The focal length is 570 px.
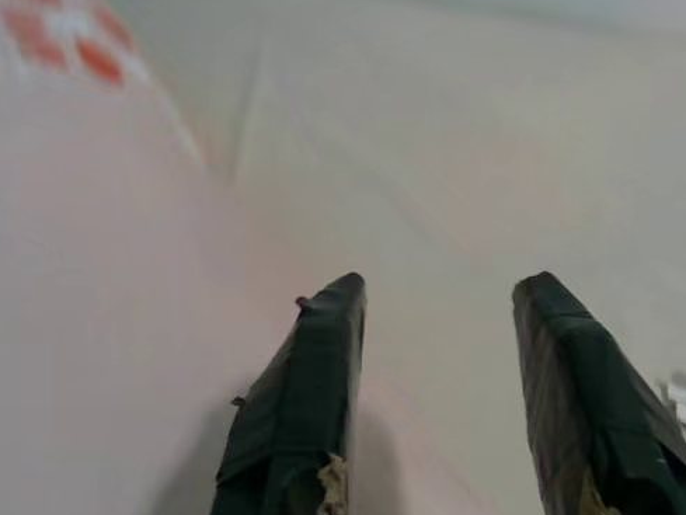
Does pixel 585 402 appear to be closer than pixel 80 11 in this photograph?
Yes

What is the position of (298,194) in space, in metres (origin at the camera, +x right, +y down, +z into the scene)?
(-0.034, -0.049, 0.441)

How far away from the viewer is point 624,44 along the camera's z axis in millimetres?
810

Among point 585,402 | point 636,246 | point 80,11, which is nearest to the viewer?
point 585,402

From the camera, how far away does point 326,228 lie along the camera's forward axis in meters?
0.412

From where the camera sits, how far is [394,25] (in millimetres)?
762

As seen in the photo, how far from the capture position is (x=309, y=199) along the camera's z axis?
43.8cm

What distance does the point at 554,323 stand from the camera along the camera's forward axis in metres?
0.083

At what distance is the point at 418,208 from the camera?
17.38 inches

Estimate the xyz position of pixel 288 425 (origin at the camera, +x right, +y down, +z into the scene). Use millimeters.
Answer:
(-6, 20, 70)

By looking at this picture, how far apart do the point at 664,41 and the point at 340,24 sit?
1.705 feet

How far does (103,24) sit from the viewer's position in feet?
1.120

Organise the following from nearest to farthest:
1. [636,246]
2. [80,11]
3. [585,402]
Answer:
[585,402], [80,11], [636,246]

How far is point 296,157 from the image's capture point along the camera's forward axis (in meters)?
0.480

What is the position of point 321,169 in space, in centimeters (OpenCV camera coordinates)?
(-1.7, -7.4, 47.0)

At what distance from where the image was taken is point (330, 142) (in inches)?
19.73

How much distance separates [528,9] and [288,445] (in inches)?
36.21

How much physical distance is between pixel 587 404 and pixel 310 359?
0.035 metres

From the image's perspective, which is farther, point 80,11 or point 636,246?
point 636,246

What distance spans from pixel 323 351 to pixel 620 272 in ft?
1.262

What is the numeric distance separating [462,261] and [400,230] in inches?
2.04

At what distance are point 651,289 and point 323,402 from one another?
0.391 m
